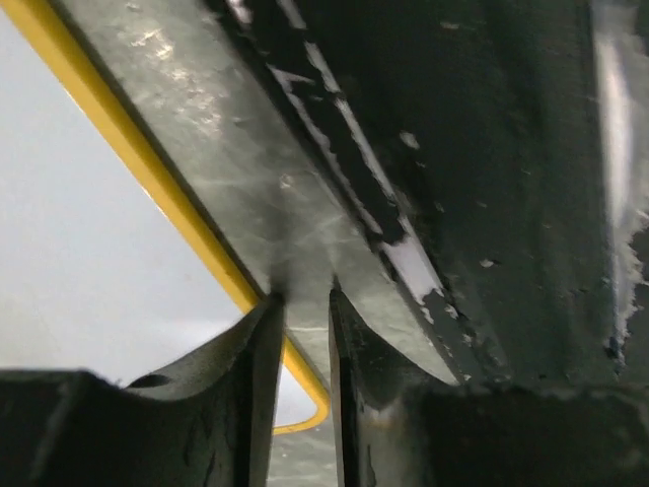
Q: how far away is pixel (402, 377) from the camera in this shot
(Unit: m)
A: 0.076 m
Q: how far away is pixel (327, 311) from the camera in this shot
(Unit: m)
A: 0.156 m
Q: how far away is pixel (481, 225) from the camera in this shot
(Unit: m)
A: 0.125 m
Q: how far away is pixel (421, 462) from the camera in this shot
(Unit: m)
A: 0.033 m
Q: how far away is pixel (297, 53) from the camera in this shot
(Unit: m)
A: 0.089 m
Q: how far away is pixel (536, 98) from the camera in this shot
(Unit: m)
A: 0.095 m
